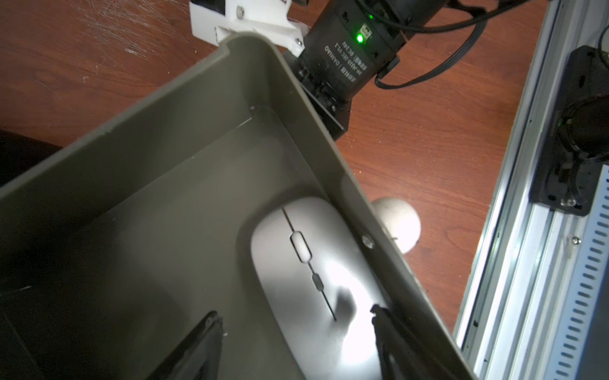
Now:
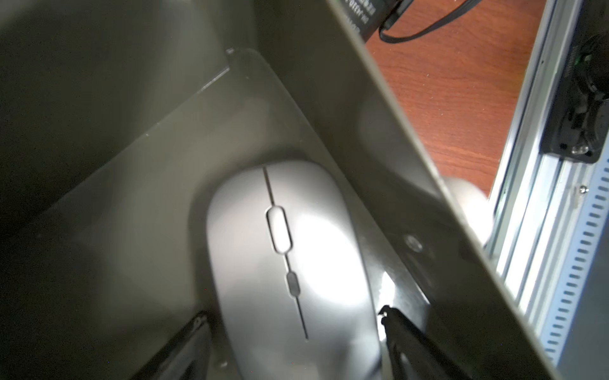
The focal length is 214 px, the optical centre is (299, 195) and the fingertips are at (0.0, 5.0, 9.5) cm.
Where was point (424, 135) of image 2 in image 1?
[417, 177]
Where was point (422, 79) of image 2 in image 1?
[416, 129]
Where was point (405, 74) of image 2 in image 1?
[400, 125]
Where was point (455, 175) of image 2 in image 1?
[446, 216]
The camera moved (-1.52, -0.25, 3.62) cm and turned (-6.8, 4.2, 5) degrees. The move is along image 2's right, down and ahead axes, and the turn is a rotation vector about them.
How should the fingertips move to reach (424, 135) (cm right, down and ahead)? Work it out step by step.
In image 1: (417, 177)
Lens distortion: small
Corrected for the turn = (417, 177) rotated by (6.8, -4.2, -5) degrees = (396, 143)
Parallax in x = 396 - 424 = -28 px
Pixels from centre = 396 - 299 = 97 px
Depth = (focal length * move right - pixels from centre * move ahead) / parallax = (214 * (-1.52) - 97 * 3.62) / (-28) = (-325.28 - 351.14) / (-28) = -676.42 / (-28) = 24.2 cm
Right of the camera ~ 14.2 cm
Down from the camera ~ -6.4 cm
From the fingertips = (right, down, depth) - fingertips = (14.2, -6.4, 24.2) - (0.0, 5.0, 9.5) = (14.2, -11.4, 14.7) cm
Between the fingers? no
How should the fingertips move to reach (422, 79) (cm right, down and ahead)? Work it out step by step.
In image 1: (416, 129)
Lens distortion: small
Corrected for the turn = (416, 129) rotated by (6.8, -4.2, -5) degrees = (394, 93)
Parallax in x = 394 - 422 = -28 px
Pixels from centre = 394 - 299 = 95 px
Depth = (focal length * move right - pixels from centre * move ahead) / parallax = (214 * (-1.52) - 95 * 3.62) / (-28) = (-325.28 - 343.9) / (-28) = -669.18 / (-28) = 23.9 cm
Right of the camera ~ 13.8 cm
Down from the camera ~ -12.2 cm
From the fingertips = (right, down, depth) - fingertips = (13.8, -12.2, 23.9) - (0.0, 5.0, 9.5) = (13.8, -17.2, 14.4) cm
Between the fingers? no
